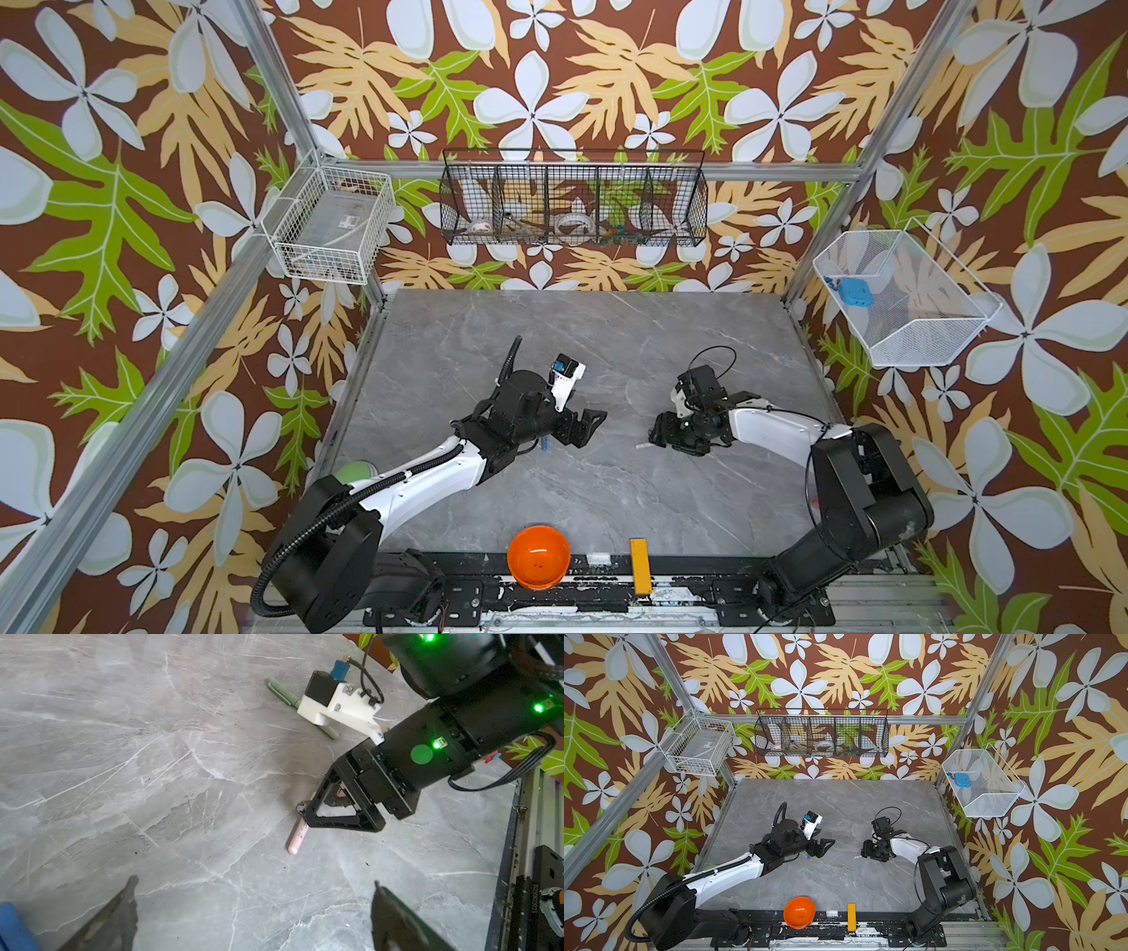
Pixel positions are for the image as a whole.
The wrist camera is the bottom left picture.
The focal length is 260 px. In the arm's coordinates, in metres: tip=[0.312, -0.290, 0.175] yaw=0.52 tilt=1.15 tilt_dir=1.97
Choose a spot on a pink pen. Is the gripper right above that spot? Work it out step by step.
Pink pen: at (298, 838)
Going straight down, the gripper lands at: (202, 948)
Offset right in the image ≈ 0.093 m
Offset up in the image ≈ 0.094 m
Image right, in the arm's axes = (cos(yaw), sin(yaw)) = (cos(0.52), sin(0.52)) = (0.868, 0.497)
Image up, in the arm's axes = (-sin(yaw), cos(yaw)) = (-0.497, 0.868)
Move = offset right × image right + offset up × image up = 0.093 × (0.868, 0.497) + 0.094 × (-0.497, 0.868) = (0.034, 0.128) m
Target = tip + move = (0.312, -0.290) + (0.034, 0.128) = (0.346, -0.162) m
Length of the move = √(0.034² + 0.128²) = 0.132 m
Lined up (within 0.02 m)? 0.132 ≥ 0.02, so no
